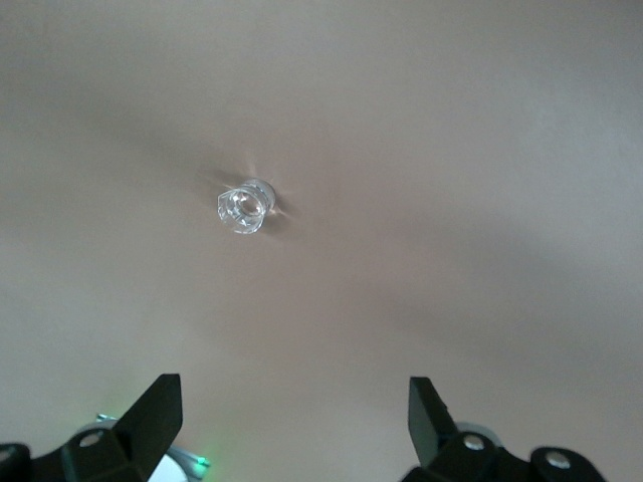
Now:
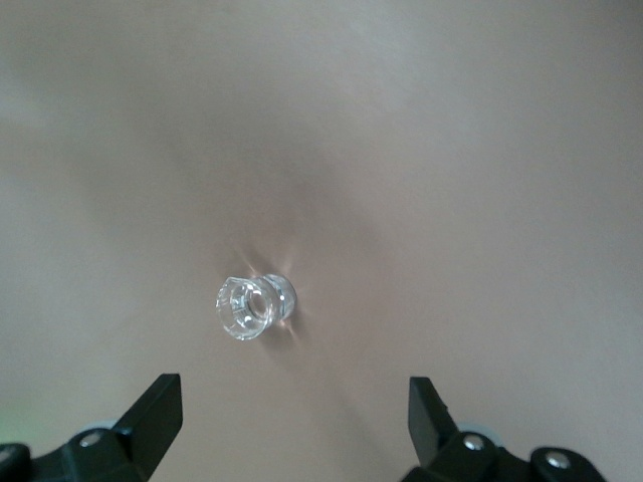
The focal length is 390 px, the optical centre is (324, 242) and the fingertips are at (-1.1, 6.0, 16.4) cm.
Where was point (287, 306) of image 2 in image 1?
[270, 196]
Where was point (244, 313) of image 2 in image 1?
[242, 218]
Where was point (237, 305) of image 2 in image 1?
[235, 215]
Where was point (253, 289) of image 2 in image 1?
[239, 198]
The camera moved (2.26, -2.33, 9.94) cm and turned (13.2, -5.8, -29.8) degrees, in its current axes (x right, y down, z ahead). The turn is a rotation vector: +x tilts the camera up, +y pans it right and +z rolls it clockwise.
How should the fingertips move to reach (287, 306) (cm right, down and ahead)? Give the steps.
In image 1: (270, 196)
Lens distortion: small
With the camera's turn undone = (270, 196) rotated by (-13.2, 5.8, 29.8) degrees = (315, 272)
Parallax in y = 272 − 306 = -34 px
Pixels from centre = 272 − 242 = 30 px
Depth = (focal length × move down − pixels from centre × move ahead) / parallax = (390 × (-2.33) − 30 × 9.94) / (-34) = (-908.7 − 298.2) / (-34) = -1206.9 / (-34) = 35.5 cm
Right of the camera = (x − centre x) × depth / focal length = (287 − 324) × 35.5 / 390 = -3.4 cm
Down from the camera = (y − centre y) × depth / focal length = (306 − 242) × 35.5 / 390 = 5.8 cm
Offset = (right, down, depth) − fingertips = (-3.4, 5.8, 35.5) − (-1.1, 6.0, 16.4) = (-2.3, -0.2, 19.1) cm
Between the fingers? no
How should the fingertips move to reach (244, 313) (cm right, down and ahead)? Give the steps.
In image 1: (242, 218)
Lens distortion: small
With the camera's turn undone = (242, 218) rotated by (-13.2, 5.8, 29.8) degrees = (280, 277)
Parallax in x = 280 − 244 = 36 px
Pixels from centre = 280 − 324 = -44 px
Depth = (focal length × move right − pixels from centre × move ahead) / parallax = (390 × 2.26 − (-44) × 9.94) / 36 = (881.4 − (-437.36)) / 36 = 1318.76 / 36 = 36.6 cm
Right of the camera = (x − centre x) × depth / focal length = (244 − 324) × 36.6 / 390 = -7.5 cm
Down from the camera = (y − centre y) × depth / focal length = (313 − 242) × 36.6 / 390 = 6.7 cm
Offset = (right, down, depth) − fingertips = (-7.5, 6.7, 36.6) − (-1.1, 6.0, 16.4) = (-6.4, 0.7, 20.2) cm
Between the fingers? no
